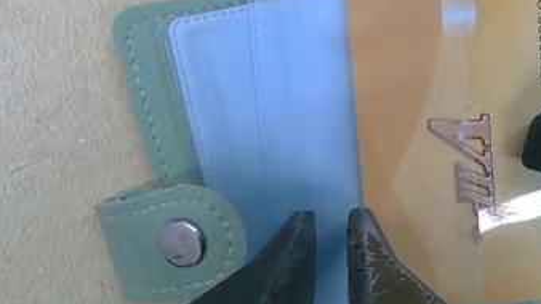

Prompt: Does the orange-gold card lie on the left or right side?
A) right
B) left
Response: A) right

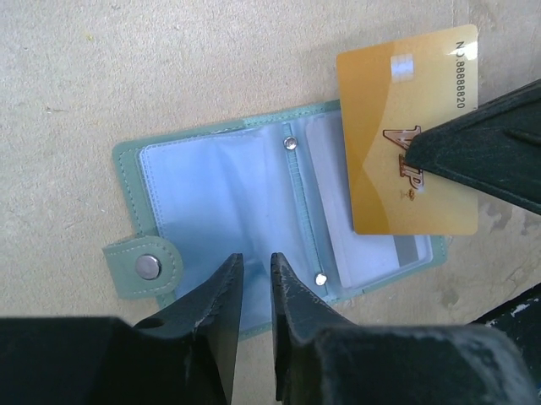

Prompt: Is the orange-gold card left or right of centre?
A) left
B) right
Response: B) right

